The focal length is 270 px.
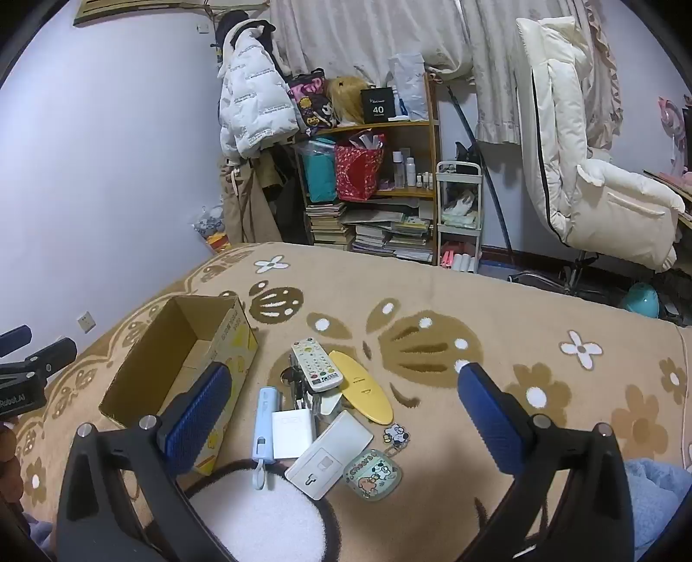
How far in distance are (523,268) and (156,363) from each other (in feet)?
5.09

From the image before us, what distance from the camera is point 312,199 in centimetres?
125.7

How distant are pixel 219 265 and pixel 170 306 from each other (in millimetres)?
381

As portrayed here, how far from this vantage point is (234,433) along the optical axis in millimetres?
300

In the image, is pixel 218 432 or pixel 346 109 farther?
pixel 346 109

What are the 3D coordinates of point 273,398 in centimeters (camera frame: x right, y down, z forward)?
(-9.5, 14.7, 32.3)

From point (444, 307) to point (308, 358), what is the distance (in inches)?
9.89

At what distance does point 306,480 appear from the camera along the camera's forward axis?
0.22 meters

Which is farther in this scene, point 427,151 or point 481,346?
point 427,151

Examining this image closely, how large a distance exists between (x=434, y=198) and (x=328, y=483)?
1.08m

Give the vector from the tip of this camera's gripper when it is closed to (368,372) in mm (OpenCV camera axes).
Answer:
(32, 83, 235)

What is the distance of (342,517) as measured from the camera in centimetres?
20.0

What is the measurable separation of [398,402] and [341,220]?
1105mm

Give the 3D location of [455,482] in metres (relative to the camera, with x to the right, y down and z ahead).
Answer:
(0.117, 0.207, 0.210)

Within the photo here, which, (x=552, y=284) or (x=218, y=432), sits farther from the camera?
(x=552, y=284)

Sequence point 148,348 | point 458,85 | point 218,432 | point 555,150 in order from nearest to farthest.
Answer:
point 218,432 < point 148,348 < point 555,150 < point 458,85

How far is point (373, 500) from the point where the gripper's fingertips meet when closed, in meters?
0.19

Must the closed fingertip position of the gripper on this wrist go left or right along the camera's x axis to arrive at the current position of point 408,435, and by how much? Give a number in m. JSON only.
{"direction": "right", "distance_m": 0.073}

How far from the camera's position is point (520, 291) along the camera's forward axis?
0.46 metres

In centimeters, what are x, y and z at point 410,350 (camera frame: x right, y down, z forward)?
(9.7, 9.4, 38.2)

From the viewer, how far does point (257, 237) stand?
1.41 meters

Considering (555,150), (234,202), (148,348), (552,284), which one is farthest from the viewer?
(234,202)

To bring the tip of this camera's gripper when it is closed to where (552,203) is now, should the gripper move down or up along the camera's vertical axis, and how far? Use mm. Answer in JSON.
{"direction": "up", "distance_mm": 265}

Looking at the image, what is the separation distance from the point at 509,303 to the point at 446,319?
0.463 feet

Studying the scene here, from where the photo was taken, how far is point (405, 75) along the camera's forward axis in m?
0.81

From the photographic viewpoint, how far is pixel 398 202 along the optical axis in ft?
3.87

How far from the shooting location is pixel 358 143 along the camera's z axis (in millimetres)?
996
